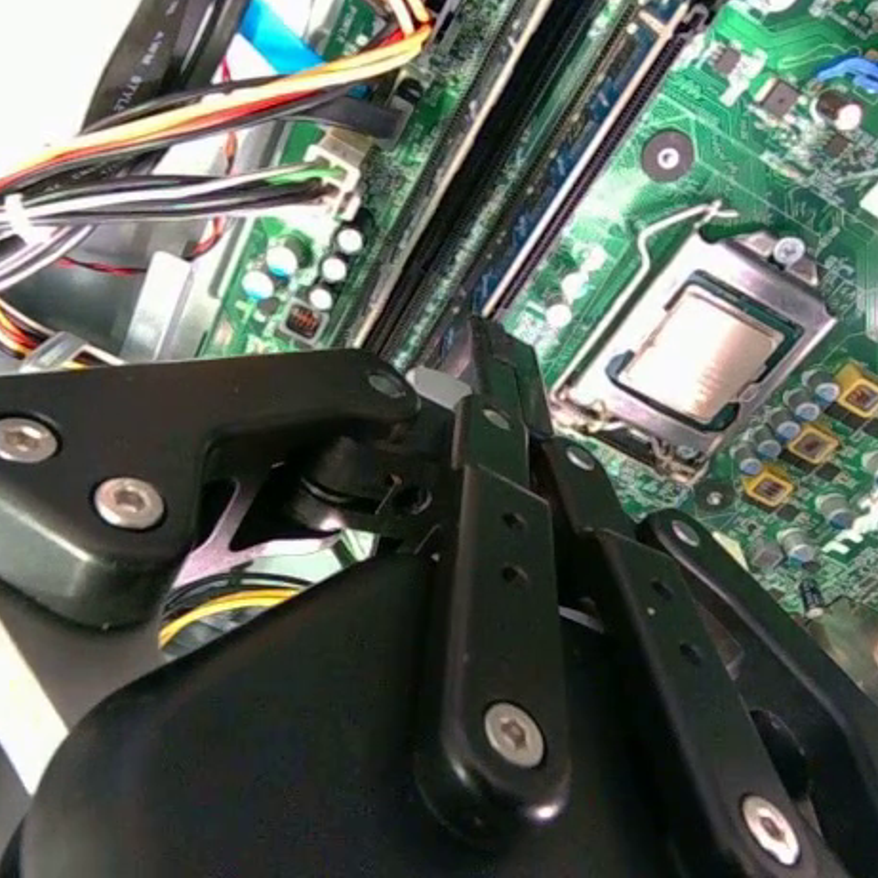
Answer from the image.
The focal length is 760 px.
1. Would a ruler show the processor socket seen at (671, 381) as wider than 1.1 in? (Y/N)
Y.
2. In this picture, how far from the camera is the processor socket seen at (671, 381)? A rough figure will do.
The depth is 20 cm.
